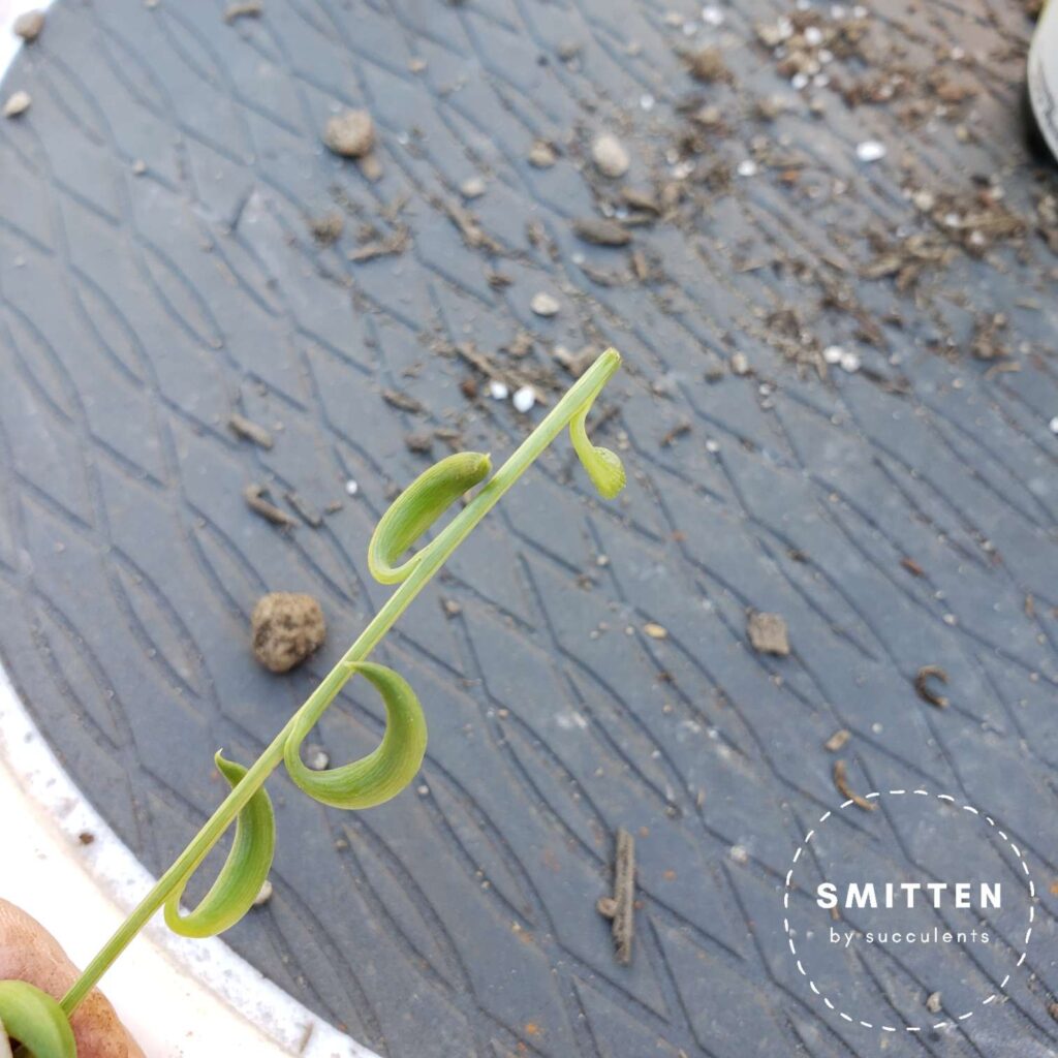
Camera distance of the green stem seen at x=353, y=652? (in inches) 6.8 inches
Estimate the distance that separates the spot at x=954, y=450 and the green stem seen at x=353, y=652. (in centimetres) 17.5 centimetres
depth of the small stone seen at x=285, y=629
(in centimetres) 28.1 centimetres
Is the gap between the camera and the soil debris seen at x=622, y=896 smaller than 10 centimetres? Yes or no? no
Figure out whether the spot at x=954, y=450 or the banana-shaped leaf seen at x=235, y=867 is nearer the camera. the banana-shaped leaf seen at x=235, y=867
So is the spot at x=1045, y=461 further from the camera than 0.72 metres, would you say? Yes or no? no
